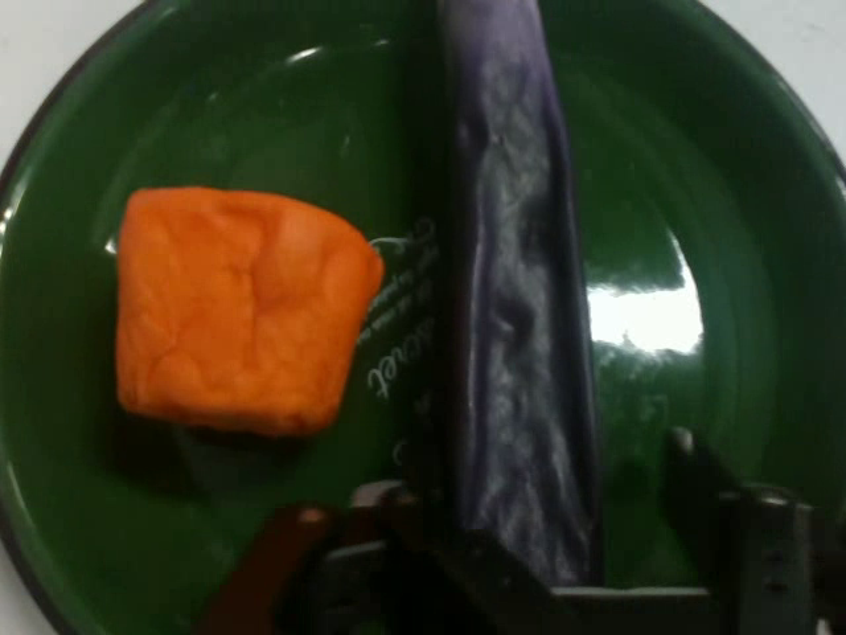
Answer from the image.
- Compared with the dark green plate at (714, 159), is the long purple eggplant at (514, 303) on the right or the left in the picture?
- left
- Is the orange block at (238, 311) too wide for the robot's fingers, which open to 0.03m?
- yep
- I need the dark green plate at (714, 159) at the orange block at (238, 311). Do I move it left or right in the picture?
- left
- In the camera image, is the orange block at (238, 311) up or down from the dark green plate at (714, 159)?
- down
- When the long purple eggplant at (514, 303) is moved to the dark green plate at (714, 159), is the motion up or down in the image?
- up
